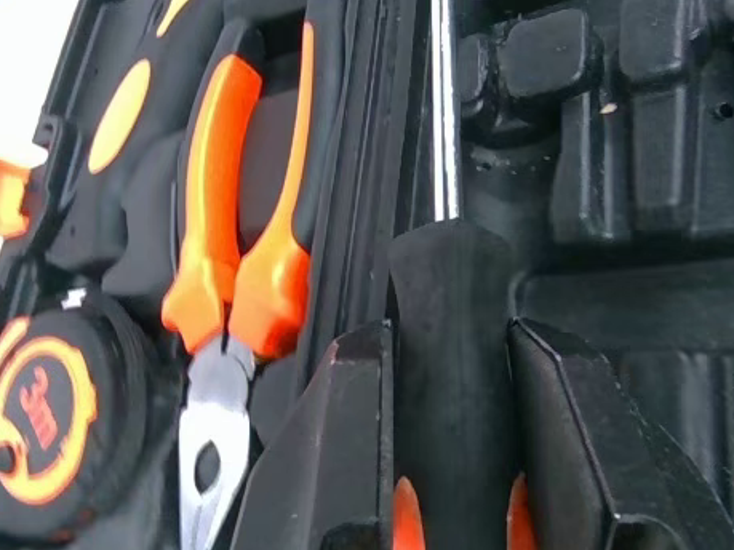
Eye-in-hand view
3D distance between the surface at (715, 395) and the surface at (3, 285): 0.19 m
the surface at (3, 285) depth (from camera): 0.20 m
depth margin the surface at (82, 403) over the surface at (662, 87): 0.04 m
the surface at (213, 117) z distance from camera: 0.17 m
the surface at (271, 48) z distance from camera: 0.18 m
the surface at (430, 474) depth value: 0.08 m
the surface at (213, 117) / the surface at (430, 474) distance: 0.12 m
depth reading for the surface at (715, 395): 0.09 m
